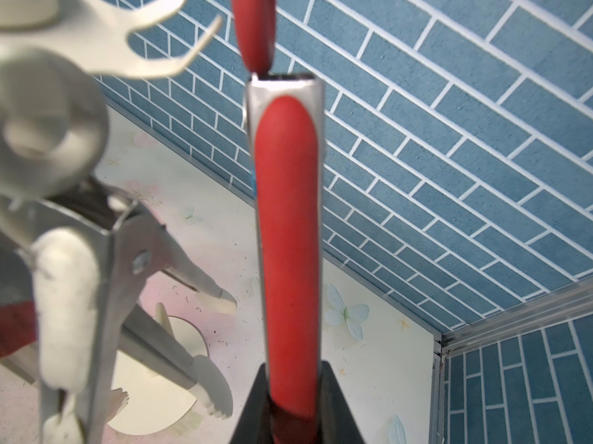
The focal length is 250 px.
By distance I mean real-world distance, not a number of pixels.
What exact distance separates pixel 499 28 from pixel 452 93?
71mm

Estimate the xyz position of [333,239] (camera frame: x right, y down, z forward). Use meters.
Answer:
(0.085, 0.040, 0.584)

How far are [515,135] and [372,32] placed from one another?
0.755 feet

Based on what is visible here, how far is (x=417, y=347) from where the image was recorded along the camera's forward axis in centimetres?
55.3

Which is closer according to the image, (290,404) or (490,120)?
(290,404)

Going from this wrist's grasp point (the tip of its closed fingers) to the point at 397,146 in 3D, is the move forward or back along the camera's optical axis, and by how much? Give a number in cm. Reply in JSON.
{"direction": "forward", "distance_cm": 32.5}

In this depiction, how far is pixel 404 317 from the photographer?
58.7cm

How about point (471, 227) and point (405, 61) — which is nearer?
point (405, 61)

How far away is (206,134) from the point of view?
58.8 centimetres

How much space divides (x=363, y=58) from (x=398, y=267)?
0.372 meters

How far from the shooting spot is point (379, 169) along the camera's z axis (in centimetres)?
45.1

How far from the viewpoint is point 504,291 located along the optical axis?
0.451 m

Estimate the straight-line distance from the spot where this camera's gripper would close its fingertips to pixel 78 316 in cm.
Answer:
7.0

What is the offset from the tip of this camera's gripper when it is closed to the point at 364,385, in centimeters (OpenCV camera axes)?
(12.7, 22.9, 36.5)

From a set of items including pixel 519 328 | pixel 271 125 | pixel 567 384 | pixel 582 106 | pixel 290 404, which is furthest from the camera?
pixel 519 328

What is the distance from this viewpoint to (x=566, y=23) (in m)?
0.279

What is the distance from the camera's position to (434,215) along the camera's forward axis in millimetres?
445

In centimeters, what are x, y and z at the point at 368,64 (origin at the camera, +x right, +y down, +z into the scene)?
(10.6, -21.7, 38.2)

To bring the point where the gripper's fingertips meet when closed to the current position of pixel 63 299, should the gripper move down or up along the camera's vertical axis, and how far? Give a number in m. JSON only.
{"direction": "up", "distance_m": 0.038}

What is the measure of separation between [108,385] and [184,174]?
1.851 ft

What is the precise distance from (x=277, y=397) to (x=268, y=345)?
0.053 feet

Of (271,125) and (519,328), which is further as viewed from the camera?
(519,328)

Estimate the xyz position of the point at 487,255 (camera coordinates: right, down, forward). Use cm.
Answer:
(32.4, 5.4, 43.5)

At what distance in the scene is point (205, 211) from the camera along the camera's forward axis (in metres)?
0.541

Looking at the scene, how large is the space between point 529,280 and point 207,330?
53.8 centimetres

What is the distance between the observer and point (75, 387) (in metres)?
0.065

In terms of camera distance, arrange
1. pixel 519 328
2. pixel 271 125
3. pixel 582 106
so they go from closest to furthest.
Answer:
pixel 271 125 → pixel 582 106 → pixel 519 328
